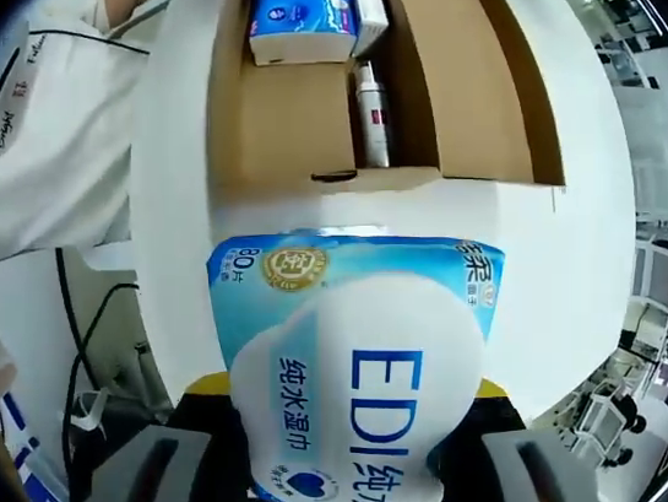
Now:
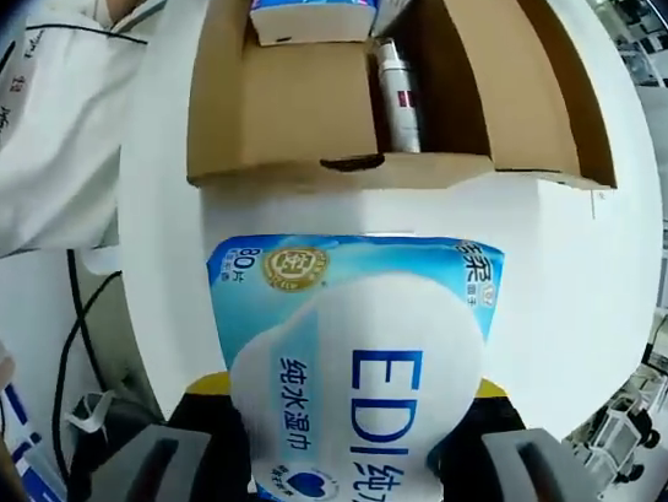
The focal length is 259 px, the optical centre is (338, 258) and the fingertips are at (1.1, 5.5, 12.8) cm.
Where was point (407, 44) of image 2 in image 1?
[382, 68]
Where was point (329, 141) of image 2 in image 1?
[314, 154]
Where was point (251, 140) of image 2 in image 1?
[249, 153]
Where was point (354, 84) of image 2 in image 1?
[336, 102]
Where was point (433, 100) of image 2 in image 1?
[400, 117]
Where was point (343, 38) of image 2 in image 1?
[328, 59]
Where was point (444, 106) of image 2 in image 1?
[408, 123]
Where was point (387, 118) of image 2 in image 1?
[363, 133]
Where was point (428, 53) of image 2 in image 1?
[398, 76]
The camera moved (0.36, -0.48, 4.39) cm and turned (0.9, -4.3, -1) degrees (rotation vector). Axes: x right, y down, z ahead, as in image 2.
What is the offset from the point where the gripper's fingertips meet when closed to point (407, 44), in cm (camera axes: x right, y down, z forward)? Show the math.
Same point in image 1: (382, 68)
Lens distortion: too large to triangulate
Depth ≈ 15.8 cm
Right of the camera ≈ 5.9 cm
Down from the camera ≈ -18.2 cm
From the fingertips = (right, down, depth) - fingertips = (5.9, -18.2, 15.8) - (1.1, 5.5, 12.8) = (4.8, -23.7, 3.0) cm
Is that point where the fingertips would close? no
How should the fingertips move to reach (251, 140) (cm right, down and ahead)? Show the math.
Same point in image 1: (249, 153)
Lens distortion: large, but it has little effect on this depth
With the camera's turn undone = (249, 153) rotated by (-0.9, 4.3, 1) degrees = (272, 159)
Shift in x = 272 - 251 = 21 px
Pixels from centre = 272 - 338 = -66 px
Depth = (focal length * move right - pixels from centre * move ahead) / shift = (259 * 0.36 - (-66) * 4.39) / 21 = (93.24 - (-289.74)) / 21 = 382.98 / 21 = 18.2 cm
Right of the camera ≈ -6.8 cm
Down from the camera ≈ -9.4 cm
From the fingertips = (right, down, depth) - fingertips = (-6.8, -9.4, 18.2) - (1.1, 5.5, 12.8) = (-7.9, -14.9, 5.4) cm
Is that point where the fingertips would close? no
